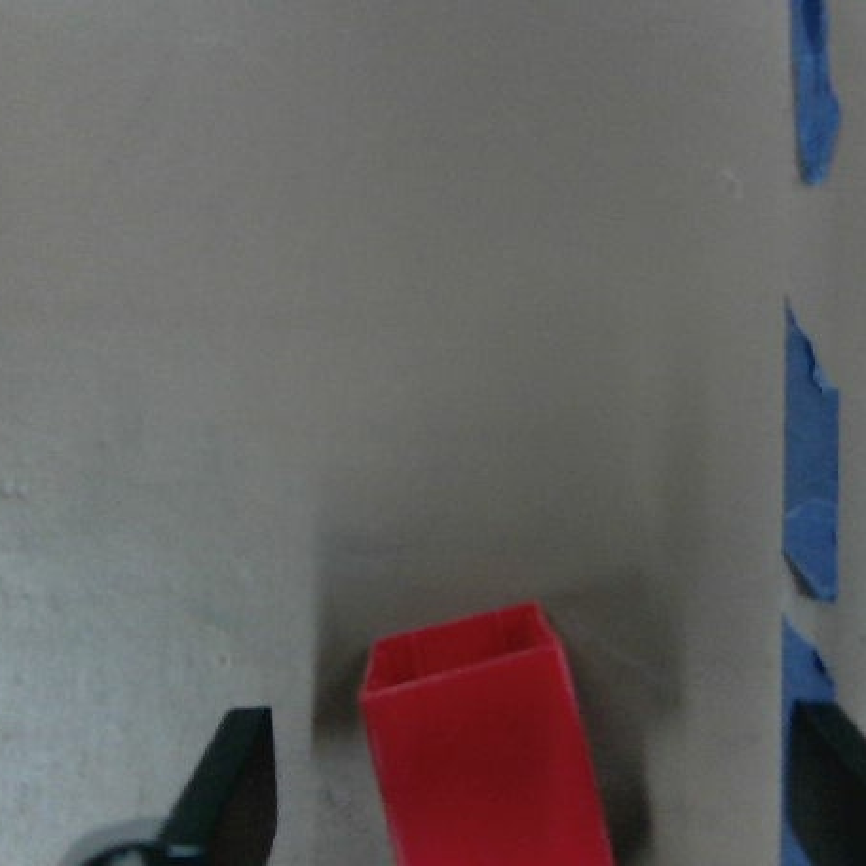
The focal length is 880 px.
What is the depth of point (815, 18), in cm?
16.3
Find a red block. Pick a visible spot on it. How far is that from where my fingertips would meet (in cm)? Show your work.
Where the fingertips would meet: at (526, 728), depth ≈ 16.0 cm
Red block: at (468, 699), depth ≈ 12.8 cm
Ahead = object depth - fingertip depth = 12.8 - 16.0 = -3.2 cm
Right of the fingertips ≈ -1.1 cm
Down from the fingertips ≈ -1.6 cm
Straight-line distance = √(ahead² + right² + down²) = √((-3.2)² + (-1.1)² + (-1.6)²) = 3.7 cm
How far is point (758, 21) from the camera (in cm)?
16.3
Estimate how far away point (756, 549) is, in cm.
16.2
